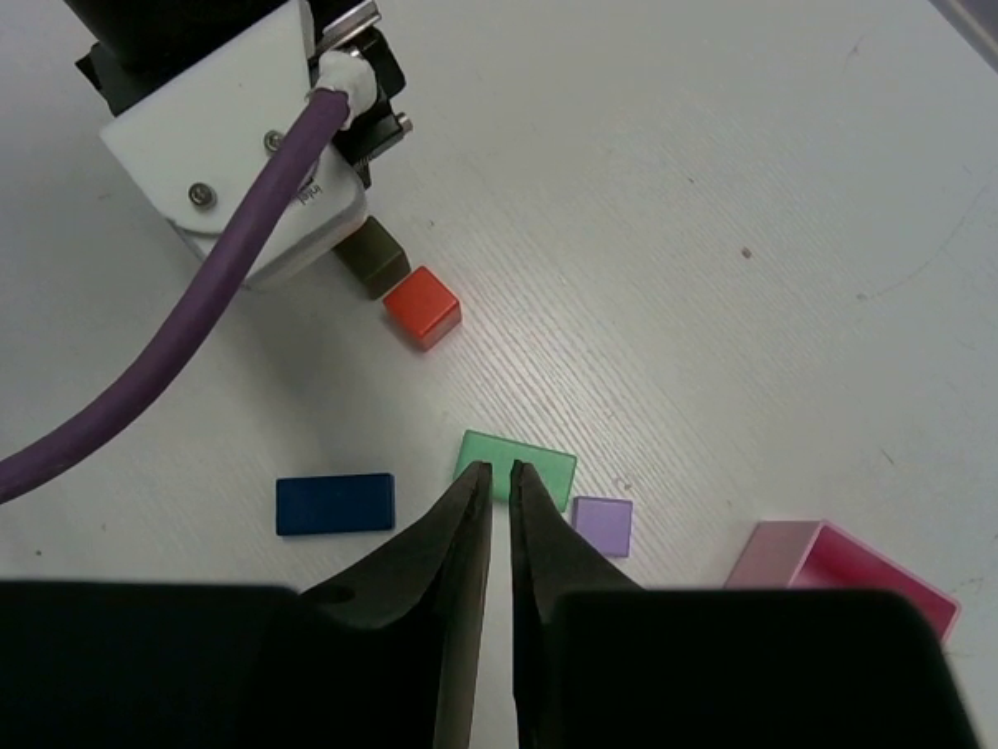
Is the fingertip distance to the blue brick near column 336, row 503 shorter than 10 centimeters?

Nope.

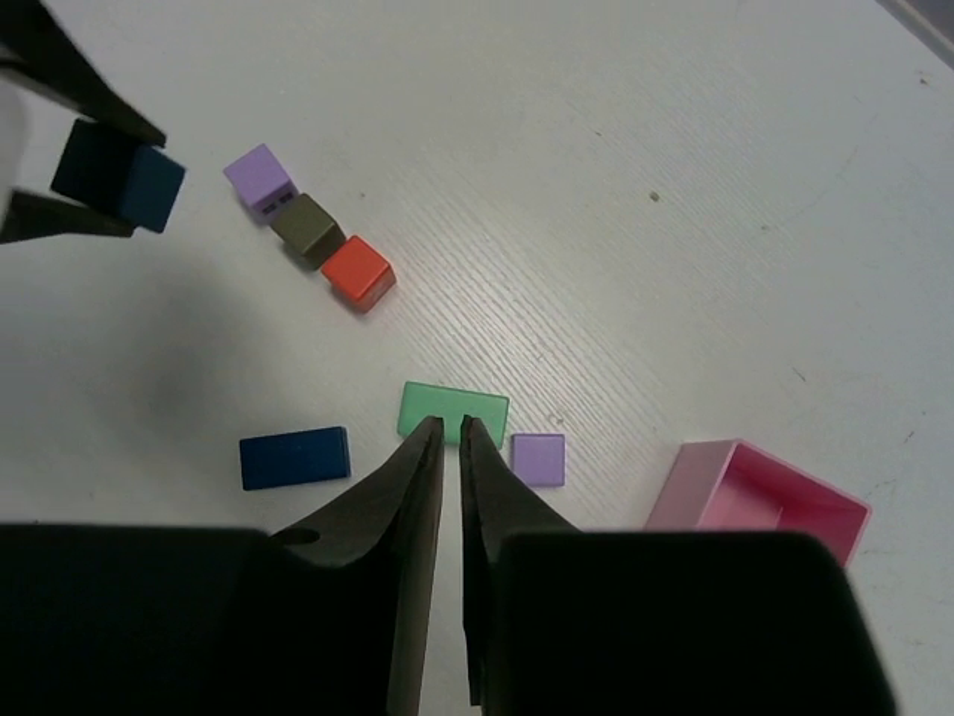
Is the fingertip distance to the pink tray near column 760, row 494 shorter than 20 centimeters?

Nope.

